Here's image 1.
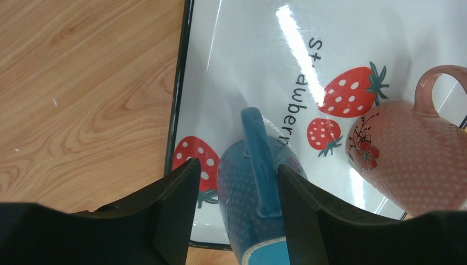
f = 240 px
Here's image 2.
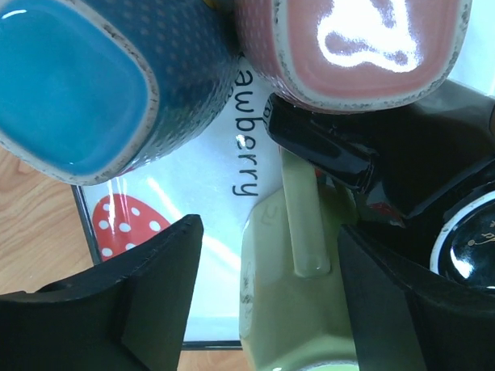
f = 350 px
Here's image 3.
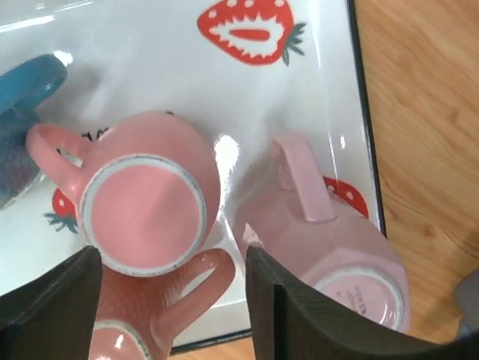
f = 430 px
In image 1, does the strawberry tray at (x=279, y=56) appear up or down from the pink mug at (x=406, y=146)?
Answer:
up
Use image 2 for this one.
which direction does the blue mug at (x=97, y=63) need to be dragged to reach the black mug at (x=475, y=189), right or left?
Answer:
right
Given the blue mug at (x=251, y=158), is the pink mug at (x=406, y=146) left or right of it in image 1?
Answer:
right
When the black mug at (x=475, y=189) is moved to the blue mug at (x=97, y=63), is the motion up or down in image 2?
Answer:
up
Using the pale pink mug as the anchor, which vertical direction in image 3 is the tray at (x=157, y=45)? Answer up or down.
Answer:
up
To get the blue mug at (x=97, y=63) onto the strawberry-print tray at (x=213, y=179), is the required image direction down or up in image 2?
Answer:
down
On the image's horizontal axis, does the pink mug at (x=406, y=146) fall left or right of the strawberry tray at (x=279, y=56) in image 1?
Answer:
right
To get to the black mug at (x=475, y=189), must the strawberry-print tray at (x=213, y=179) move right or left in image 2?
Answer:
right
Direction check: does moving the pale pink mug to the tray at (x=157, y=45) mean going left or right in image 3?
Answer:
left
